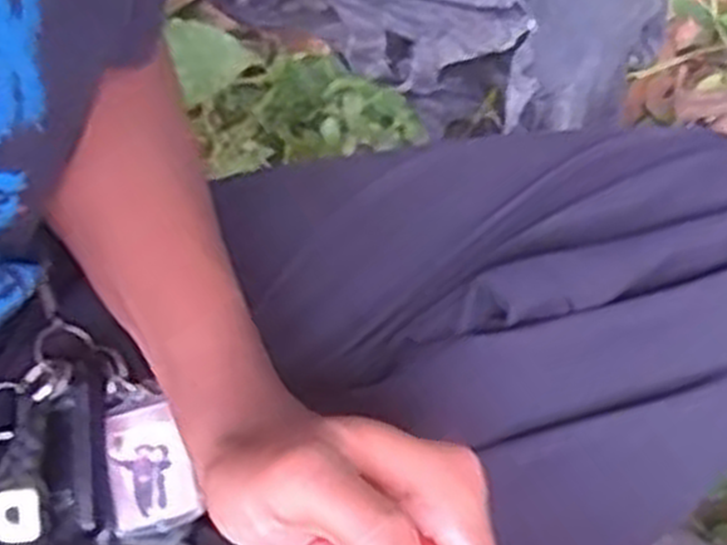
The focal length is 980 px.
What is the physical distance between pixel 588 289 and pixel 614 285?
0.011m

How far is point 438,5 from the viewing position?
0.583m

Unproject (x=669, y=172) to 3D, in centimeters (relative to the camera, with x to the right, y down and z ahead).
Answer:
(12.9, -4.2, 39.9)

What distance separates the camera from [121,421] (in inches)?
16.44

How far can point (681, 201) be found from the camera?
385 millimetres

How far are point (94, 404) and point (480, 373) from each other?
0.515 ft

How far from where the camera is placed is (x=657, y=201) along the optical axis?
0.388 metres

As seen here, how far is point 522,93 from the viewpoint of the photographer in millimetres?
556

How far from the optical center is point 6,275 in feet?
1.230

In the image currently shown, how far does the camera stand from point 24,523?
0.401 metres

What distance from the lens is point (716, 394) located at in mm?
384

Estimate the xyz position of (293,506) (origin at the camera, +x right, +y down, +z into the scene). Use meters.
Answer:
(-0.019, 0.067, 0.284)

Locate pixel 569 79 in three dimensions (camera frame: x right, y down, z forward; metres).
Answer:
(0.118, -0.111, 0.554)

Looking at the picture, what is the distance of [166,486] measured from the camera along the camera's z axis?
0.407m

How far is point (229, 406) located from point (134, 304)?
0.216ft

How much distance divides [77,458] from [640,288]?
0.759 ft
